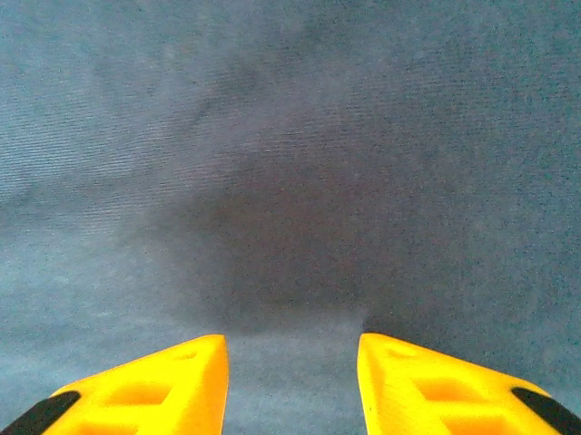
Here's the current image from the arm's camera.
<question>I'm trying to figure out if point (434, 26) or point (292, 286) is closer to the camera. Which?</question>
<answer>Point (434, 26)</answer>
<question>I'm trying to figure out if point (328, 75) or point (112, 270) is closer to the camera. Which?</question>
<answer>Point (328, 75)</answer>
<question>Depth of point (280, 14) from the viewer?</question>
<answer>About 7.2 centimetres</answer>
<question>I'd like the distance from the camera to point (537, 169).</question>
<answer>About 7.4 centimetres</answer>
<question>If I drew a straight line from point (280, 14) to point (537, 169), how long would it be?</question>
<answer>About 6.2 centimetres</answer>
<question>How far do you reckon point (561, 311) is from point (112, 270)?</question>
<answer>About 11.8 centimetres</answer>
